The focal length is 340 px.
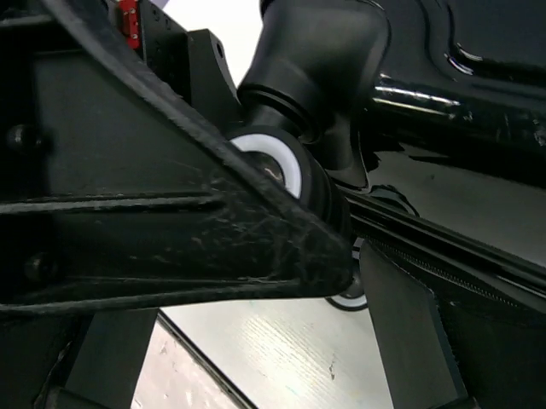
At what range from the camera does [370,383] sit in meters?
0.28

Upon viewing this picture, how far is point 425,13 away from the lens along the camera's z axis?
12.3cm

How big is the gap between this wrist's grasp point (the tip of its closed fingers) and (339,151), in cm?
5.7

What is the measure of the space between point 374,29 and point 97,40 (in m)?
0.10

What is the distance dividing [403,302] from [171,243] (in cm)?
7.0

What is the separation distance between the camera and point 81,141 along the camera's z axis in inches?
2.82

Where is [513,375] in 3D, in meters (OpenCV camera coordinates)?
(0.039, 0.028, 0.056)

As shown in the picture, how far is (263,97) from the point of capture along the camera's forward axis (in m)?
0.14

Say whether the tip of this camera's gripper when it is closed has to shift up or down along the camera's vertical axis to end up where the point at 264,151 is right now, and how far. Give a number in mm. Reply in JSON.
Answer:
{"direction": "up", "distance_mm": 38}

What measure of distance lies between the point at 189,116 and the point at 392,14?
0.331 feet

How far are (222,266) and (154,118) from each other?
0.03 metres

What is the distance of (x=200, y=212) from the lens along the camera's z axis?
0.07 m

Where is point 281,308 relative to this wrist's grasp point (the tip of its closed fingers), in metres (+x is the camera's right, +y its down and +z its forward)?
(0.009, 0.079, 0.181)

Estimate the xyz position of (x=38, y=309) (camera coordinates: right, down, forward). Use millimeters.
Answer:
(-50, 21, 69)

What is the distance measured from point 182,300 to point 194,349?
31.2cm

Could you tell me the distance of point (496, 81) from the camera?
0.11 metres

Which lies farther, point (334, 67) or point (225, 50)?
point (225, 50)

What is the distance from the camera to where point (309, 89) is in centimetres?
13.5

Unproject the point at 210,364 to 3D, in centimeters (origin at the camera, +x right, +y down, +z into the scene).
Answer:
(-6.8, 15.7, 33.6)

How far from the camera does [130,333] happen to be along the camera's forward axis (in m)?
0.11

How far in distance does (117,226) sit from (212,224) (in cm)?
2.1

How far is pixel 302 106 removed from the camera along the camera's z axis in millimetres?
134

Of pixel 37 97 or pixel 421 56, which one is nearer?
pixel 37 97

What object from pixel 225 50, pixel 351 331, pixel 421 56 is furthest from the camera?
pixel 225 50

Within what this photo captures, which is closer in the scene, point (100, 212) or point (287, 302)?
point (100, 212)

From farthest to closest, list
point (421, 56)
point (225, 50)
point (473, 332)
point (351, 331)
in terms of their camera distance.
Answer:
point (225, 50) > point (351, 331) > point (421, 56) > point (473, 332)

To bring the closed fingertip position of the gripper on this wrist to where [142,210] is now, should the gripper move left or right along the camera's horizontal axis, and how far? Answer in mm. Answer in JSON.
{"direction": "left", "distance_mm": 23}
